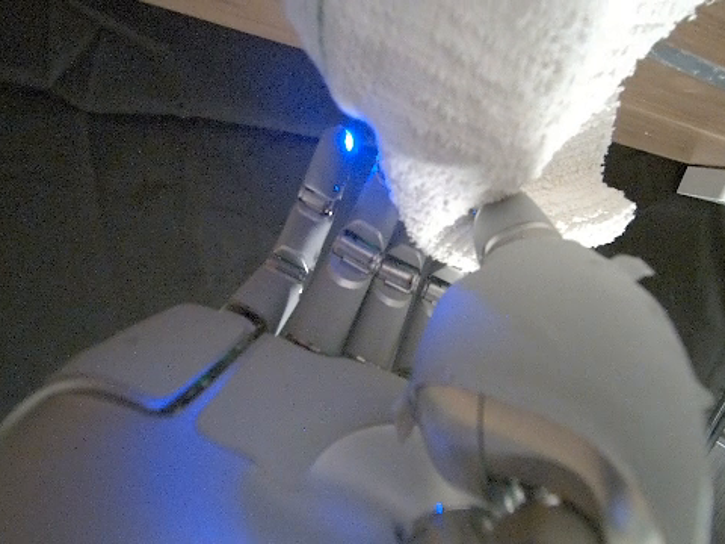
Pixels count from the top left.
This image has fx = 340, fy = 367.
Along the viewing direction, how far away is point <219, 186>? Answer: about 15.9 in
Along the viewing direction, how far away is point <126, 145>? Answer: about 14.9 in
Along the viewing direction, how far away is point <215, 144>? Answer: about 15.3 in
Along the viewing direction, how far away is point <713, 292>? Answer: about 25.0 in
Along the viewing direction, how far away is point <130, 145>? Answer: about 14.9 in
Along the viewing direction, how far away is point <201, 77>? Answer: about 14.5 in
